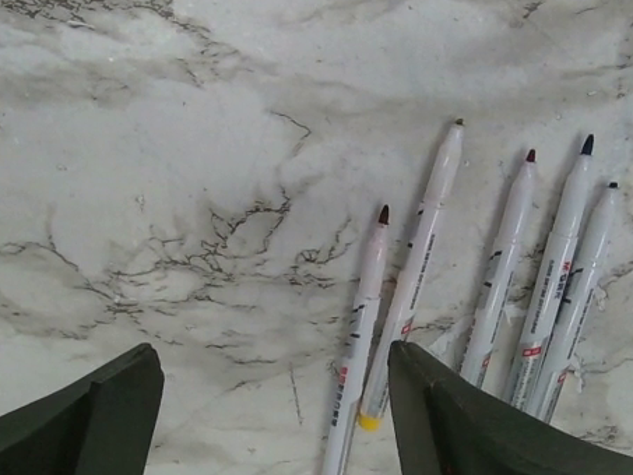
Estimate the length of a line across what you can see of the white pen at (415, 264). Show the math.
Physical size ~ 12.8 cm
Endpoints: (366, 429), (459, 120)
Size in the image = sqrt((459 - 366)**2 + (429 - 120)**2) = 323 px
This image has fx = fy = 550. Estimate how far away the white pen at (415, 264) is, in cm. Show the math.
Depth = focal length * physical size / size in the image = 550 * 12.8 / 323 = 21.8 cm
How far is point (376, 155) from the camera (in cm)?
19.8
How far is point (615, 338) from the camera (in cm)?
22.4
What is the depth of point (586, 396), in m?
0.235
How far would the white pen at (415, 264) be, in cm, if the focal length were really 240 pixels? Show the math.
Depth = focal length * physical size / size in the image = 240 * 12.8 / 323 = 9.5 cm
